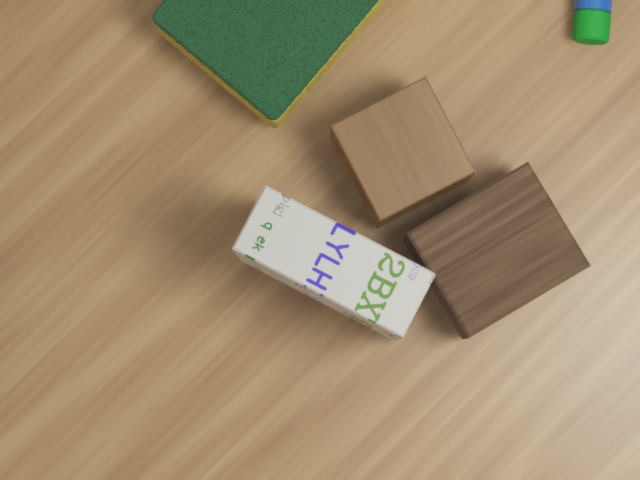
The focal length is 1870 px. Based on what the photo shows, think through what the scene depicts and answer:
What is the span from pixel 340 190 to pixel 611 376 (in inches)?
5.57

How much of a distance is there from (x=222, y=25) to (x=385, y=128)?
8.2cm

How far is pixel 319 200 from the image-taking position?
2.654ft

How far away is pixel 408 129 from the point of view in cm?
76.6

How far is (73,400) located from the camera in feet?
2.636

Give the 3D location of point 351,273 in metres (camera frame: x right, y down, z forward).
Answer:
(0.012, 0.013, 0.721)

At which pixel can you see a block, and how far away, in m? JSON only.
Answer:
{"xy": [401, 152], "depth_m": 0.766}

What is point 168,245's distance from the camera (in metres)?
0.808

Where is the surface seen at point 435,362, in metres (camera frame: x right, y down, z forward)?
(0.050, 0.053, 0.804)

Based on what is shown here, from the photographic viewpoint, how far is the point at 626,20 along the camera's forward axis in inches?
32.05

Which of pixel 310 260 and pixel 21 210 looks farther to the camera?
pixel 21 210

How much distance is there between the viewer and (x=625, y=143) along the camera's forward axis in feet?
2.658

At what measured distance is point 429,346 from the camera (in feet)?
2.640

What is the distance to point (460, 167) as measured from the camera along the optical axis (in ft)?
2.510

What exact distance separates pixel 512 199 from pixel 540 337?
7.1cm

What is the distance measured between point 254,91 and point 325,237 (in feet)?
0.293

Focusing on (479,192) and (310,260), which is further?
(479,192)
